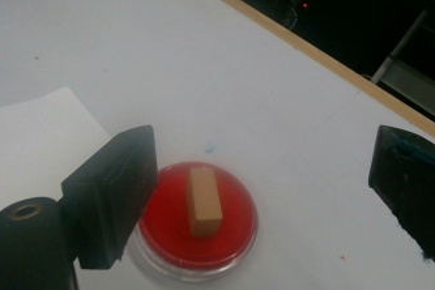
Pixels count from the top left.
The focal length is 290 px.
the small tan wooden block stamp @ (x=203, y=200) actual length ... 40mm
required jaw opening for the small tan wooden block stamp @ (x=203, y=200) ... 20mm
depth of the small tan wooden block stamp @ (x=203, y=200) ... 160mm
